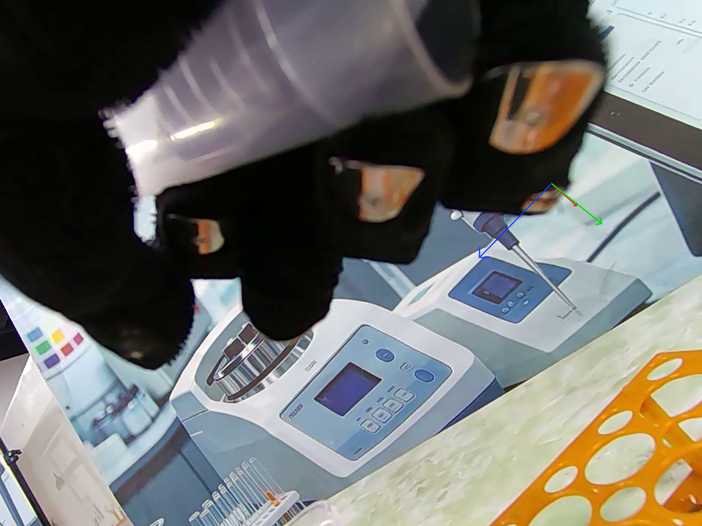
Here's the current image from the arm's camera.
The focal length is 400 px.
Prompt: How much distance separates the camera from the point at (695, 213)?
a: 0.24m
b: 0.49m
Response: b

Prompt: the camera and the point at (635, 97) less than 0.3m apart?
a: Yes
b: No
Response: b

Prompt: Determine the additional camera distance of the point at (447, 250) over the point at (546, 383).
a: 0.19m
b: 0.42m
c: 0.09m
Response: a

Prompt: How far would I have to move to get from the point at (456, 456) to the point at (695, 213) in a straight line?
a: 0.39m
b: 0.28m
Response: a

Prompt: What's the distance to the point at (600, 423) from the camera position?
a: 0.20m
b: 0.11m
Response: a

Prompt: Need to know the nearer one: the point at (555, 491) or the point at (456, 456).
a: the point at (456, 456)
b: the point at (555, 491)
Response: b

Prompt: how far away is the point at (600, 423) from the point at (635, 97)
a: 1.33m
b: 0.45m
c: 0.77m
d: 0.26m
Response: b

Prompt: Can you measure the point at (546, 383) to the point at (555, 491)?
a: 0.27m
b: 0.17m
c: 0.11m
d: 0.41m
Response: a

